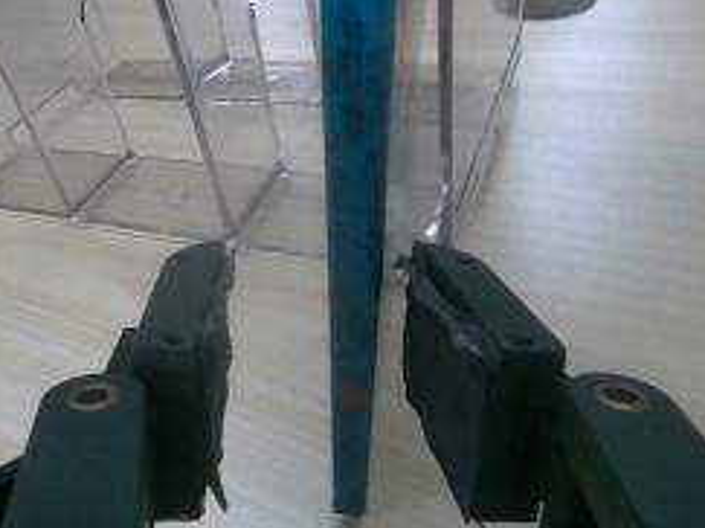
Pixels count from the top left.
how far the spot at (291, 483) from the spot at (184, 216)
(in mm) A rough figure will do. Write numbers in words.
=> one hundred twenty-six millimetres
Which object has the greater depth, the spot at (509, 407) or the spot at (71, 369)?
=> the spot at (71, 369)
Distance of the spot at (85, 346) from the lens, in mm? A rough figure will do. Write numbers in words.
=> two hundred six millimetres
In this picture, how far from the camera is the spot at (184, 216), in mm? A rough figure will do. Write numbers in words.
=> two hundred fifty millimetres
